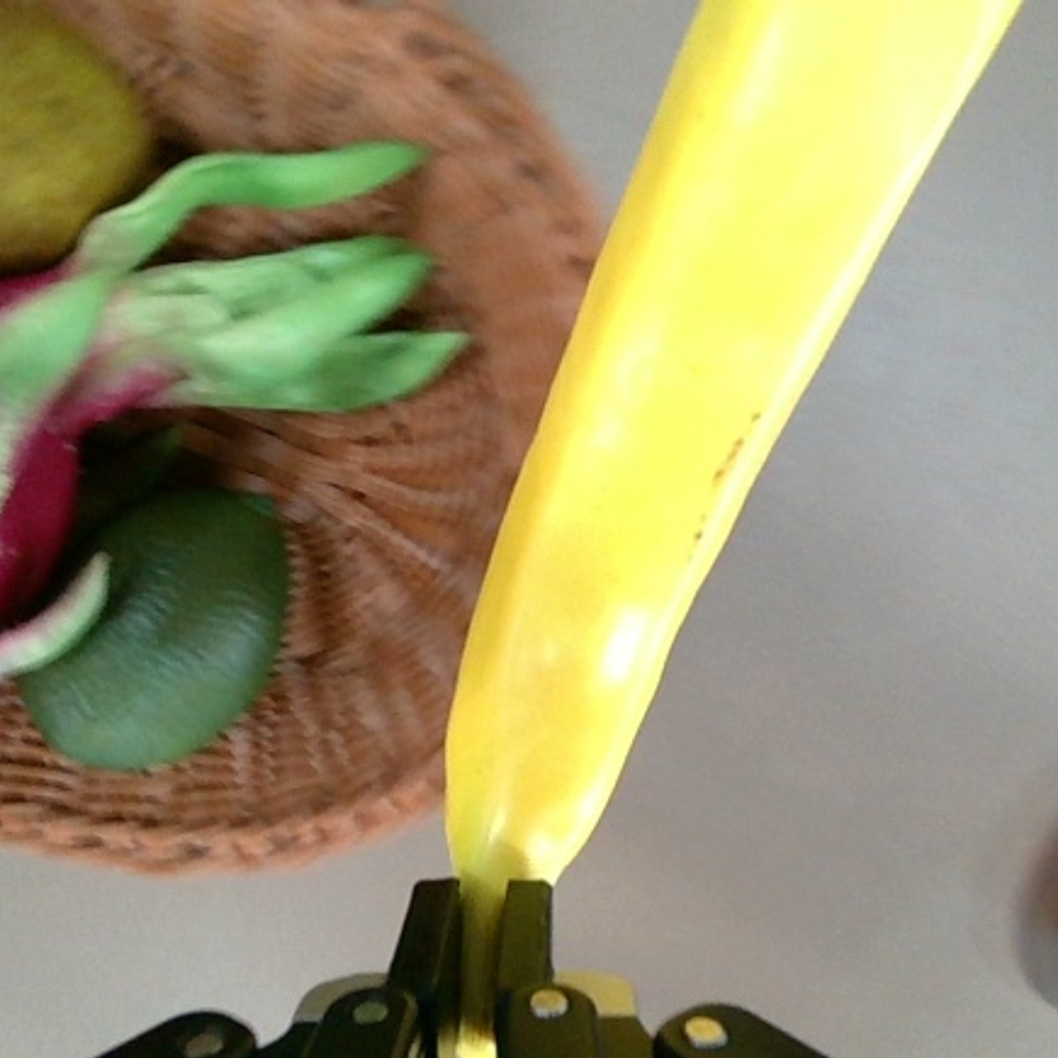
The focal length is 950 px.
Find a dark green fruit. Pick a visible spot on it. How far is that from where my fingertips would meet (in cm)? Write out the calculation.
Where the fingertips would meet: pixel (481, 930), depth ≈ 16.4 cm
Dark green fruit: pixel (178, 655), depth ≈ 24.1 cm
Forward = object depth - fingertip depth = 24.1 - 16.4 = 7.7 cm
Right of the fingertips ≈ -8.3 cm
Down from the fingertips ≈ -4.2 cm
Total distance = √(forward² + right² + down²) = √(7.7² + (-8.3)² + (-4.2)²) = 12.1 cm
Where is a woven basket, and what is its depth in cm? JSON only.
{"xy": [387, 492], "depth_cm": 28.3}
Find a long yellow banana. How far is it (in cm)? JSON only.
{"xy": [806, 115], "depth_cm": 11.1}
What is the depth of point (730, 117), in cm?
11.3
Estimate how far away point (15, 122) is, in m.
0.201
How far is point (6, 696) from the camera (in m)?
0.276
